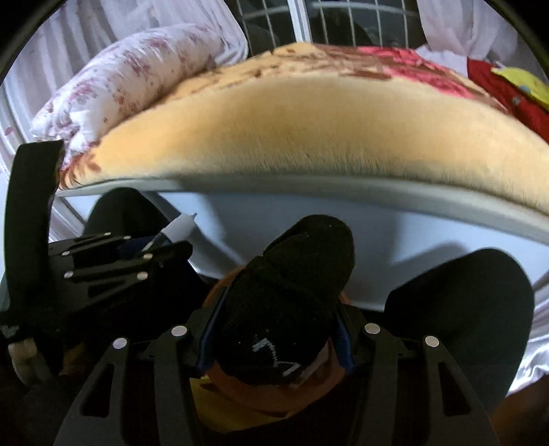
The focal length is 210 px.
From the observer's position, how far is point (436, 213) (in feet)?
0.51

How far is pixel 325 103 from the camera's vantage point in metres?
0.13

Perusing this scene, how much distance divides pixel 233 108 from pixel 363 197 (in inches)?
5.50

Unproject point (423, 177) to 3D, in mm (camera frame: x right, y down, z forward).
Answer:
(112, -46, 128)

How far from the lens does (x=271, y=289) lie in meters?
0.09

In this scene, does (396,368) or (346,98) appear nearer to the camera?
(396,368)

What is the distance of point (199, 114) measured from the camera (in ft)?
0.57

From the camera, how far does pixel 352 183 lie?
0.16 meters

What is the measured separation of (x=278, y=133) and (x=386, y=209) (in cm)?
13.2

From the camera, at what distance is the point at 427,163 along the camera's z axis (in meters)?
0.11

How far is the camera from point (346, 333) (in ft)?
0.25

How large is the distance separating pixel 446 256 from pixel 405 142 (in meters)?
0.19

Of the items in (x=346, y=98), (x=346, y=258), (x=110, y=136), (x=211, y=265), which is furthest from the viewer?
(x=211, y=265)

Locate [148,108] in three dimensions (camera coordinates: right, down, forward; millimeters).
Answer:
(-345, -350, 411)

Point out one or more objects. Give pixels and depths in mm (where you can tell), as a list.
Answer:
- bunched black sock (288,302): 82 mm
- floral pillow (130,79)

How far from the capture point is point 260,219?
0.917 feet

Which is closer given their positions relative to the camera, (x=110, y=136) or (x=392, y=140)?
(x=392, y=140)

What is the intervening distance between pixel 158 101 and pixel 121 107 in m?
0.16
